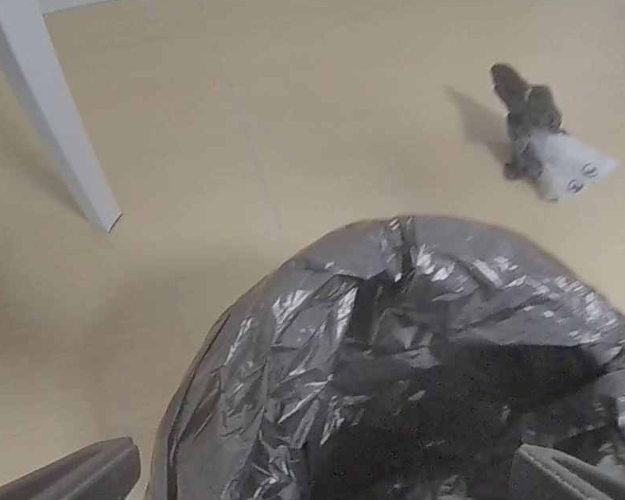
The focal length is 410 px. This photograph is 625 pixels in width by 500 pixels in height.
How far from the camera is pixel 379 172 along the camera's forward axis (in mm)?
492

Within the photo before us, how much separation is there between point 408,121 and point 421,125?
0.75 inches

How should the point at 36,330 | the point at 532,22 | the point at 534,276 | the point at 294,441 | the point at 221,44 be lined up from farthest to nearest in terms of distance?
the point at 532,22 > the point at 221,44 > the point at 36,330 > the point at 534,276 > the point at 294,441

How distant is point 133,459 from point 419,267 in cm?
13.8

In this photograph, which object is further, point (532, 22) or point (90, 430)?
point (532, 22)

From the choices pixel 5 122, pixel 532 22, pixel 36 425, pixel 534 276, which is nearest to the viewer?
pixel 534 276

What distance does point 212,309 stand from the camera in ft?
1.29

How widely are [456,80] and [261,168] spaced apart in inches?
13.84

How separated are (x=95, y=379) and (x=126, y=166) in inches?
8.82

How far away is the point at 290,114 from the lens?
0.49 m

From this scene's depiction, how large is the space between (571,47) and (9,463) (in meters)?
1.12

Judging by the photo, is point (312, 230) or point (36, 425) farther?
point (312, 230)

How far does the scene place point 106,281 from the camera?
0.38 m

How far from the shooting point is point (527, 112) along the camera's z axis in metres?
0.48

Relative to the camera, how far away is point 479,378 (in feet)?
0.94

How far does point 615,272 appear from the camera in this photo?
53.4 cm

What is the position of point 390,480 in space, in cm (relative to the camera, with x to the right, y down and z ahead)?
(5.7, 17.1, 27.9)

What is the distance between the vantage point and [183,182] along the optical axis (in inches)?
17.00

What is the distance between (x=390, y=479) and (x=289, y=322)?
199 millimetres

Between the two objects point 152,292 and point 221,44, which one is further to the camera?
point 221,44

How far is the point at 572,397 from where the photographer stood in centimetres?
20.9

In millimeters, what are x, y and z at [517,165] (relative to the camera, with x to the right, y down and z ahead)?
(284, -118, 531)

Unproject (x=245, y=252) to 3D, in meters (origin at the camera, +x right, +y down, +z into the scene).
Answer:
(-0.069, 0.002, 0.421)
